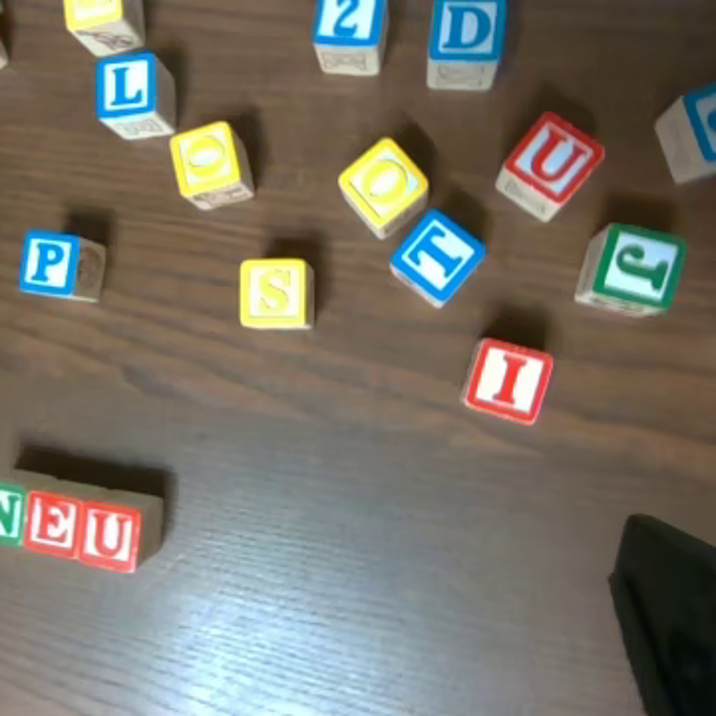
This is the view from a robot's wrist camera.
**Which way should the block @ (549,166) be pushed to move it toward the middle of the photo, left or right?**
Left.

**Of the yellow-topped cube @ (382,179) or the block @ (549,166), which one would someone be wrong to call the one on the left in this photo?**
The block.

